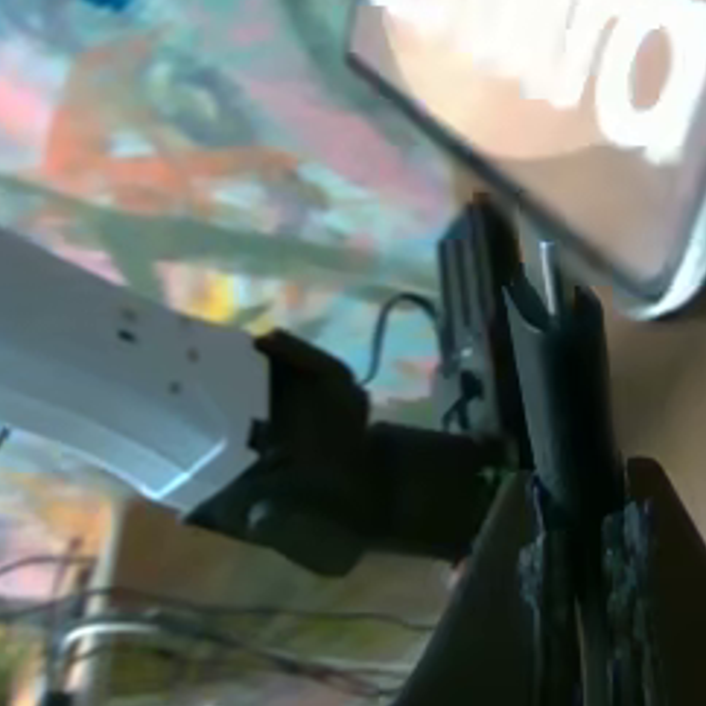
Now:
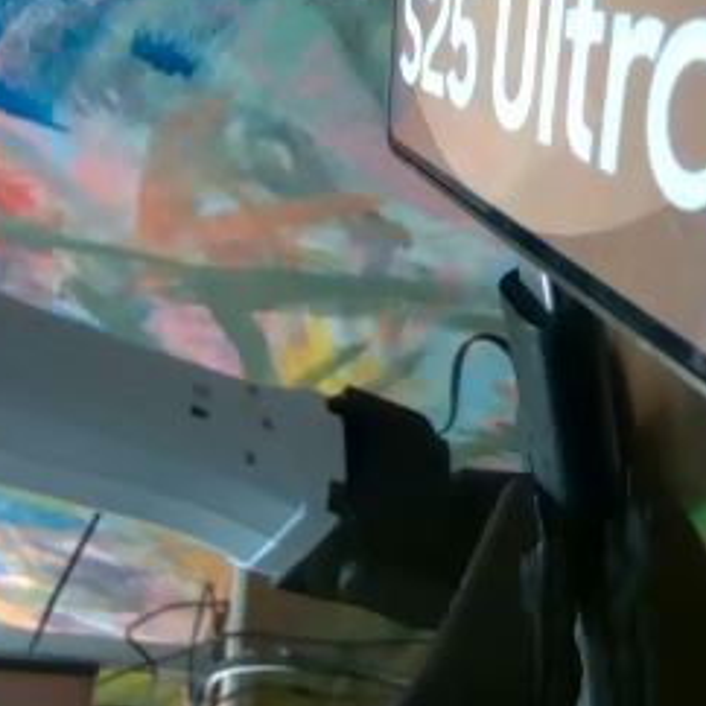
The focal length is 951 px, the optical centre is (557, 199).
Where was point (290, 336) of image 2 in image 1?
[191, 291]
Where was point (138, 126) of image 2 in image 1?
[57, 56]
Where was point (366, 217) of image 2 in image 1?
[284, 175]
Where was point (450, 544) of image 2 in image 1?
[363, 491]
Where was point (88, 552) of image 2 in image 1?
out of view
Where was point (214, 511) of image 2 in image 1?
[131, 436]
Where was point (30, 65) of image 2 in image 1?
out of view
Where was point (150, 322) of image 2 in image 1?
hidden
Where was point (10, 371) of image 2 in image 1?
out of view
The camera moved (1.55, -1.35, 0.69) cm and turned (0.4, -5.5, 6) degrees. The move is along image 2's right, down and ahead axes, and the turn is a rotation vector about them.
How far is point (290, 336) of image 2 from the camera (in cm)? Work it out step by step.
In image 1: (191, 291)
Lens distortion: small
Corrected for the turn = (191, 291) rotated by (-0.4, 5.5, -6) degrees = (303, 327)
Shift in x = 303 - 290 = 13 px
Pixels from centre = 303 - 557 = -254 px
Depth = (focal length * move right - pixels from centre * move ahead) / shift = (951 * 1.55 - (-254) * 0.69) / 13 = (1474.05 - (-175.26)) / 13 = 1649.31 / 13 = 126.9 cm
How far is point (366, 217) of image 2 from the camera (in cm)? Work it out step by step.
In image 1: (284, 175)
Lens distortion: small
Corrected for the turn = (284, 175) rotated by (-0.4, 5.5, -6) degrees = (380, 205)
Shift in x = 380 - 366 = 14 px
Pixels from centre = 380 - 557 = -177 px
Depth = (focal length * move right - pixels from centre * move ahead) / shift = (951 * 1.55 - (-177) * 0.69) / 14 = (1474.05 - (-122.13)) / 14 = 1596.18 / 14 = 114.0 cm
